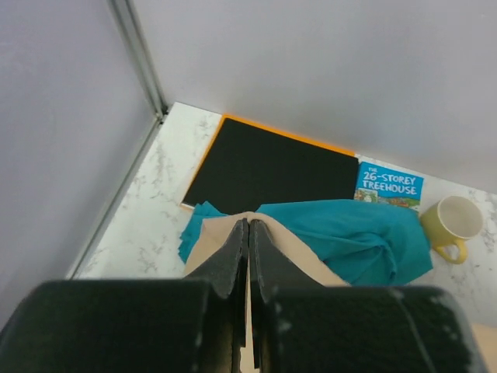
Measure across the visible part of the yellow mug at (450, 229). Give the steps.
True size: about 10.3 cm
Endpoints: (433, 247), (475, 205)
Size in pixels = sqrt((475 - 433)^2 + (247 - 205)^2) = 59 px
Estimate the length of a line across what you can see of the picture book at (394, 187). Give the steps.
True size: about 12.9 cm
Endpoints: (357, 180), (421, 192)
Size in pixels = sqrt((421 - 357)^2 + (192 - 180)^2) = 65 px
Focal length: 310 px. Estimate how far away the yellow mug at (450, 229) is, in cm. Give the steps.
Distance from the camera = focal length * true size / size in pixels = 310 * 10.3 / 59 = 54.1 cm
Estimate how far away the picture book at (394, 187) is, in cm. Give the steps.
Distance from the camera = focal length * true size / size in pixels = 310 * 12.9 / 65 = 61.5 cm
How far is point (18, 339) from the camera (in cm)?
3.0
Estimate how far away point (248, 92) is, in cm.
61.6
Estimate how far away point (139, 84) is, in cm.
64.5
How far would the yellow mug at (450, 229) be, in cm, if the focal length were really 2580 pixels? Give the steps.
Distance from the camera = focal length * true size / size in pixels = 2580 * 10.3 / 59 = 450.4 cm
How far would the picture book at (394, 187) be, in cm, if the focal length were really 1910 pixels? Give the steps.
Distance from the camera = focal length * true size / size in pixels = 1910 * 12.9 / 65 = 379.1 cm
